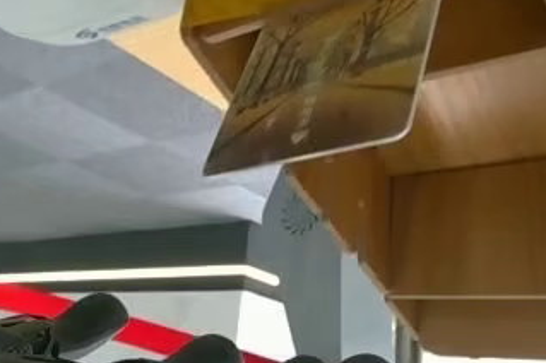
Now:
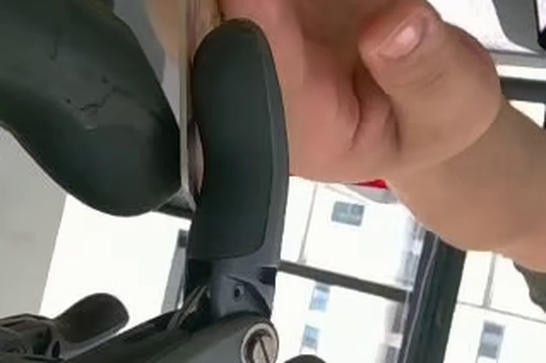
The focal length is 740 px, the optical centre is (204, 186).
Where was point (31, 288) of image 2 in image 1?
out of view
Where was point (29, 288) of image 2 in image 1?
out of view
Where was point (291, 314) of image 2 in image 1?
out of view
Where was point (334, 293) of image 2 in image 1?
out of view
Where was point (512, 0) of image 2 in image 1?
out of view
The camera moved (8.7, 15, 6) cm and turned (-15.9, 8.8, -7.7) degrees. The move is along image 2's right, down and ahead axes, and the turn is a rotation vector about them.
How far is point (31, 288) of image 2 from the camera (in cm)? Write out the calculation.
Same point in image 1: out of view, so can't triangulate
Depth ≈ 321.6 cm
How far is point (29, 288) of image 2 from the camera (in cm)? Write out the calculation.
Same point in image 1: out of view, so can't triangulate
Depth ≈ 321.6 cm
